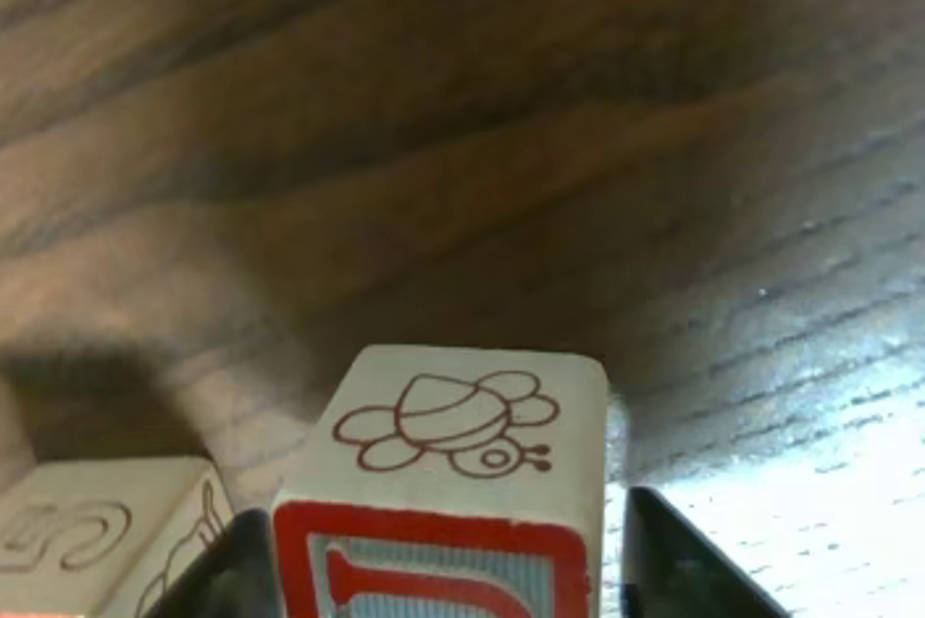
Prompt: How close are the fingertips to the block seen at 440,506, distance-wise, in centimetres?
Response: 2.3 cm

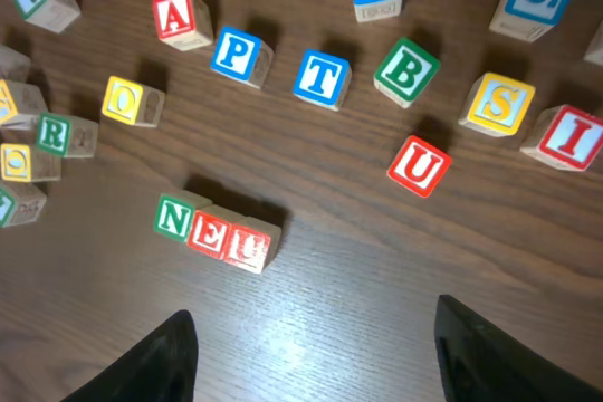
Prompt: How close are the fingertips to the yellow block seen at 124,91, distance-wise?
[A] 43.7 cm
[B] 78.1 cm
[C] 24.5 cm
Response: C

